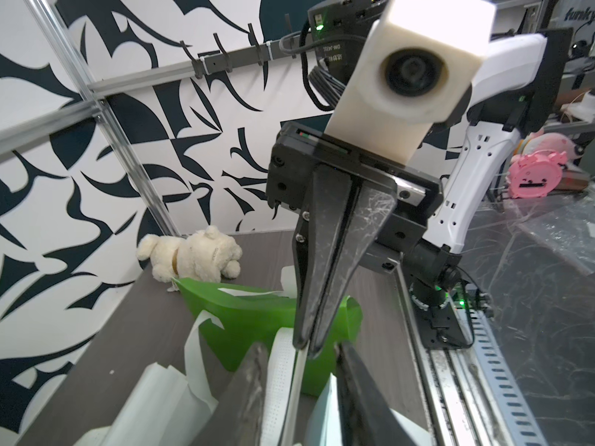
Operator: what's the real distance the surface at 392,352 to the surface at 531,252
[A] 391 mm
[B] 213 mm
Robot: A
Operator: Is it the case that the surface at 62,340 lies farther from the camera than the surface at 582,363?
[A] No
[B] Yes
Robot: B
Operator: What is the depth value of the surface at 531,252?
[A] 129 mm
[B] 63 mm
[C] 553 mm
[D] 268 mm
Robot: C
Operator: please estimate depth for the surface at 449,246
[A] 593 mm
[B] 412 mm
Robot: B
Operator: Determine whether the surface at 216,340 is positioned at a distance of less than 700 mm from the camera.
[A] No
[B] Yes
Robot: B
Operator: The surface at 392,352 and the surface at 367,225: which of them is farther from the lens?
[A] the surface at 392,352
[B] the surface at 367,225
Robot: A
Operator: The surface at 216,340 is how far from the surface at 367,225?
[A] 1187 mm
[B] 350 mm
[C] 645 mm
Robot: B
